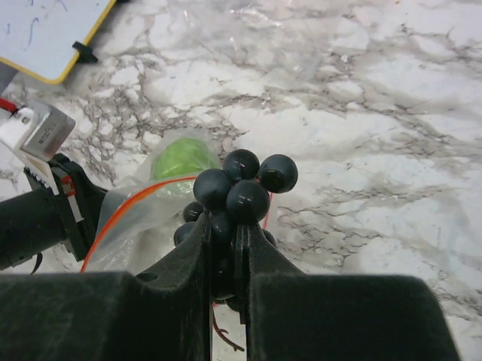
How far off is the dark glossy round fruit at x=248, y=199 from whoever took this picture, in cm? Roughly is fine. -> about 13 centimetres
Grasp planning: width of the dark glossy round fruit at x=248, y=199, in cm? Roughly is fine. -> about 2 centimetres
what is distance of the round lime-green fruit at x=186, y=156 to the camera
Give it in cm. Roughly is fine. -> about 32 centimetres
